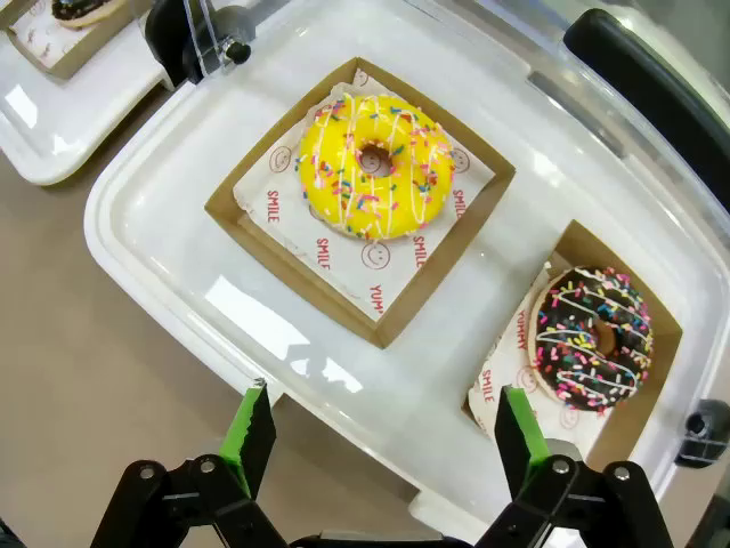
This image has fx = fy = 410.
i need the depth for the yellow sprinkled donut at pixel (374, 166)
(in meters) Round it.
The camera is 0.25 meters from the yellow sprinkled donut at pixel (374, 166).
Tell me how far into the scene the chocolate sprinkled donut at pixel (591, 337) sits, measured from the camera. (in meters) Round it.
Close to 0.22 meters.
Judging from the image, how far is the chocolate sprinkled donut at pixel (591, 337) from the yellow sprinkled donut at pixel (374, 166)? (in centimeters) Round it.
About 17 centimeters apart.
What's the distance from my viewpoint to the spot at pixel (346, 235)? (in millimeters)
252 millimeters or so.
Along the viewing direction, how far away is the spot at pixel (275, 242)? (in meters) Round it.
0.24 meters.
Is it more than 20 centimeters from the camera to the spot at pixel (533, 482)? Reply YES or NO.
NO.
